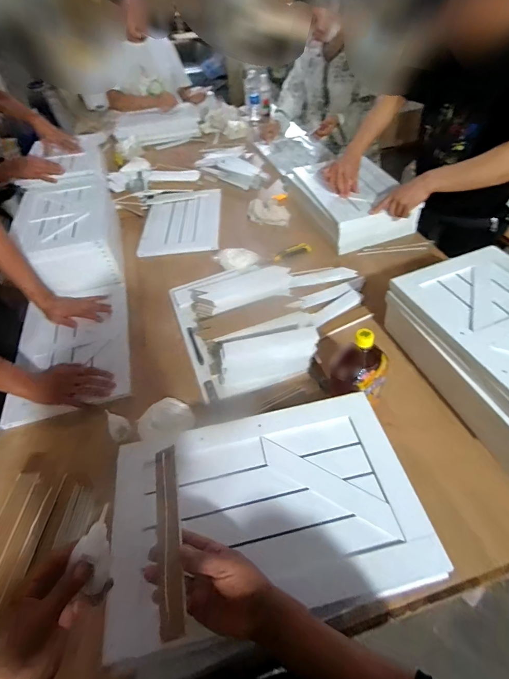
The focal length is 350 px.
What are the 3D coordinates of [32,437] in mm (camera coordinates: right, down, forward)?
(-455, 201, 733)

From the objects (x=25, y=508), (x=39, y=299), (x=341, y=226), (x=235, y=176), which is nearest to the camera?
(x=25, y=508)

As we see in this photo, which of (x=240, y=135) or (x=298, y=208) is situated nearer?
(x=298, y=208)

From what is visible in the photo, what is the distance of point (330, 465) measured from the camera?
532mm

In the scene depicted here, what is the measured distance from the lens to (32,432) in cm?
73.6

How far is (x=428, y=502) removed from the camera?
2.067 ft

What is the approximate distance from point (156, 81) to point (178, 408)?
203.7 centimetres

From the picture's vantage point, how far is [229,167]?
1.609m

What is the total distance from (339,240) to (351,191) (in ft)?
0.682

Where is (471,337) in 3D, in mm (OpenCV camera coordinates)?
(396, -3, 635)

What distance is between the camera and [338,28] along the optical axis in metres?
1.530

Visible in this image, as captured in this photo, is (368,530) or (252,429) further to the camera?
(252,429)

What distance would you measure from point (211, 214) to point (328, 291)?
630 millimetres

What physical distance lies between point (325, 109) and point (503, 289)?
1.379m

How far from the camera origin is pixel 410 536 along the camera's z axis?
1.472ft

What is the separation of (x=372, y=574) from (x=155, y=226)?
1263 millimetres

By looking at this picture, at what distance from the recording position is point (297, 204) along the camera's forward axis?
1269 millimetres

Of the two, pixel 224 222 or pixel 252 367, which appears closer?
pixel 252 367

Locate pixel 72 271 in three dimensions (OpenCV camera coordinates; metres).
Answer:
(-0.519, -0.192, 1.013)

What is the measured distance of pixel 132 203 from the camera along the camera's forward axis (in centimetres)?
139.2

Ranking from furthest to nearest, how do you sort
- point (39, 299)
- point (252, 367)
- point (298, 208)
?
point (298, 208), point (39, 299), point (252, 367)

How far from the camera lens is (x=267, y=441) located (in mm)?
566

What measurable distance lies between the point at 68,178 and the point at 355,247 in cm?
111.5
